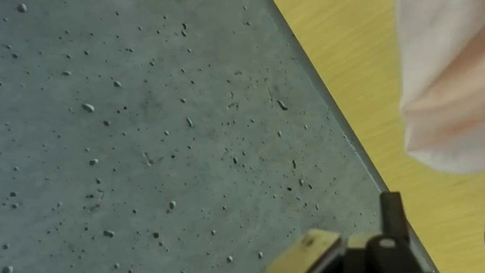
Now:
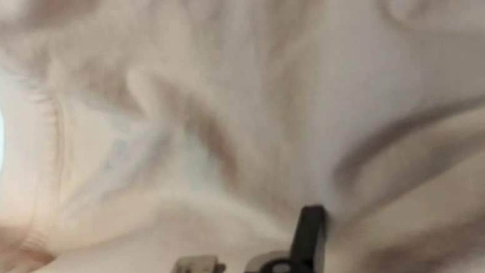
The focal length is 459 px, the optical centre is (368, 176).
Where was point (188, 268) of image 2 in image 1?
on the gripper
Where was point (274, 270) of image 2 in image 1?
on the gripper
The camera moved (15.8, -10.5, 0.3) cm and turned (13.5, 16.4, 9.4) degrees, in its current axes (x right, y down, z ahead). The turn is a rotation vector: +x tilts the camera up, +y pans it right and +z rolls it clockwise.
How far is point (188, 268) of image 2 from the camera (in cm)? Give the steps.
In image 1: it moves with the camera, so can't triangulate
Depth by eye ≈ 11.1 cm
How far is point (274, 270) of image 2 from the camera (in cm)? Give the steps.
In image 1: it moves with the camera, so can't triangulate
Depth by eye ≈ 11.3 cm
